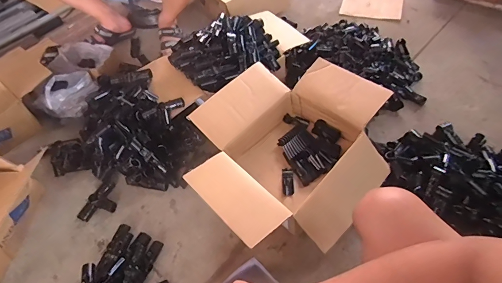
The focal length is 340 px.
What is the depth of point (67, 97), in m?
1.147
